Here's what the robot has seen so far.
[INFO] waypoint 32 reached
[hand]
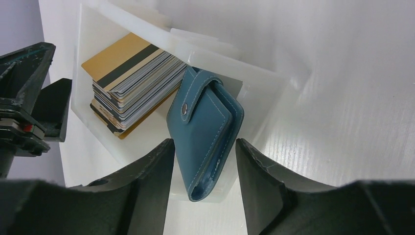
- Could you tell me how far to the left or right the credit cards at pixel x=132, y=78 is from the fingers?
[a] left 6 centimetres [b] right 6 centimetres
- [a] left 6 centimetres
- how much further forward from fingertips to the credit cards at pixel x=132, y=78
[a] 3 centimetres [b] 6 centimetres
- [b] 6 centimetres
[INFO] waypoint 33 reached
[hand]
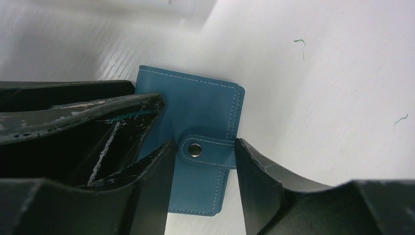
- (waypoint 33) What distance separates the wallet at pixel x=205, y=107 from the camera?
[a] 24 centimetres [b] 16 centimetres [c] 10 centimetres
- [b] 16 centimetres
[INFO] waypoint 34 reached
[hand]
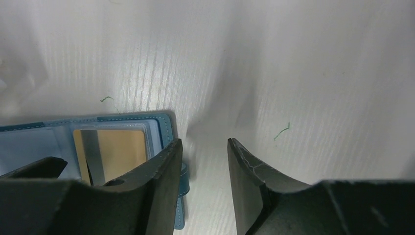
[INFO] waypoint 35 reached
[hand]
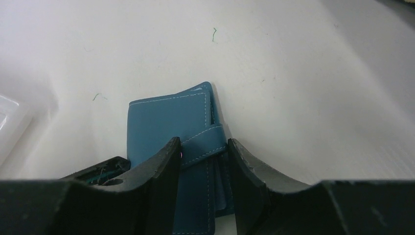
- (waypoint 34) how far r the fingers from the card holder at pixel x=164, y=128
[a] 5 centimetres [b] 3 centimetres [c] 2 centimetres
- [b] 3 centimetres
